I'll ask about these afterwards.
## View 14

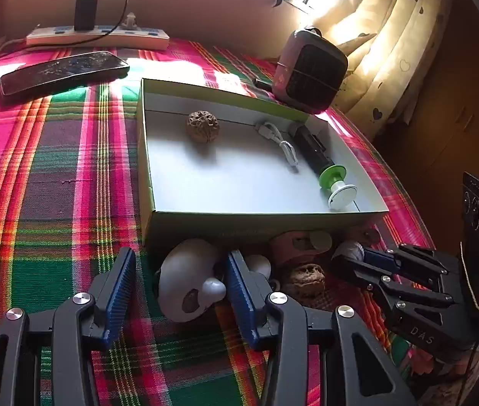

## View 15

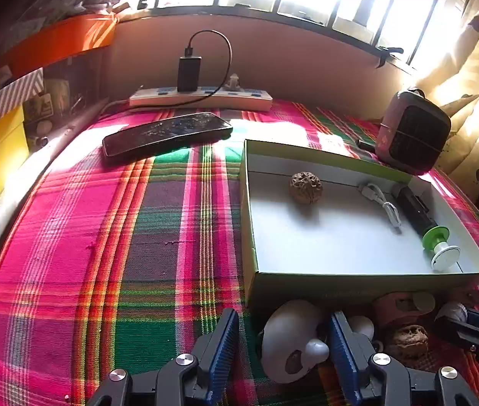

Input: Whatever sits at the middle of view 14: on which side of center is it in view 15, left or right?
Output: right
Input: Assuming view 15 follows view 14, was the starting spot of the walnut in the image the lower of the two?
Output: no
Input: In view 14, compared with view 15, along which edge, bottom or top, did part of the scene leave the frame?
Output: top
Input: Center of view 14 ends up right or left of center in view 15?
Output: right
